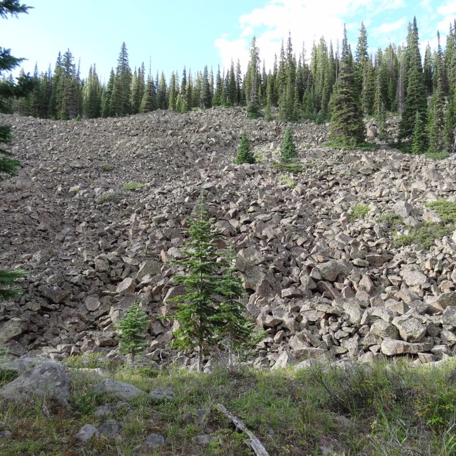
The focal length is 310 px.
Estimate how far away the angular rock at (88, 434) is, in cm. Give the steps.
Edge pixels: (75, 435), (98, 435)
Physical size ~ 30.4 cm
Apparent size = 98 - 75 = 23 px
Depth = focal length * physical size / apparent size = 310 * 30.4 / 23 = 409.7 cm
